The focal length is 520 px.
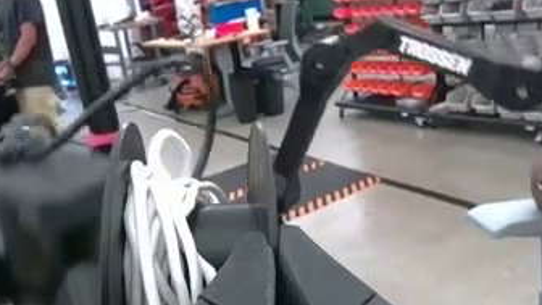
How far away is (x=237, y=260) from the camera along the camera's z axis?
3.37 inches

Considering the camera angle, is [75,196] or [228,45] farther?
[228,45]

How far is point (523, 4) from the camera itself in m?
3.180

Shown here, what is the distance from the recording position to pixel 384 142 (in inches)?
146.16

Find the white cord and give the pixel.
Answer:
(163, 238)

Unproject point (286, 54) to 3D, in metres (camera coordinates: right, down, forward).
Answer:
(0.135, -0.961, 5.177)

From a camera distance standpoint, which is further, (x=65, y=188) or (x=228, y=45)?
(x=228, y=45)

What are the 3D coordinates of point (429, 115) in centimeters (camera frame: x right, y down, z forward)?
(108.8, -25.4, 372.6)

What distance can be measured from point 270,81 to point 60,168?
4.597 m

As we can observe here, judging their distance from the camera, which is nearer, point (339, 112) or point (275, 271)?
point (275, 271)

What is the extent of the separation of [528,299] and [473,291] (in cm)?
18.0

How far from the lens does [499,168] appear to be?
3031 mm

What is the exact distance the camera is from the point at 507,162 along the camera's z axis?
3.085 metres

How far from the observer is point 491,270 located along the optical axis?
2108 millimetres

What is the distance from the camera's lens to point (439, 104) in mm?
3707

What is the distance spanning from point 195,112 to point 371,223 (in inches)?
121.66

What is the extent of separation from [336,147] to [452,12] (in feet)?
3.820

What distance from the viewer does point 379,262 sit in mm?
2284
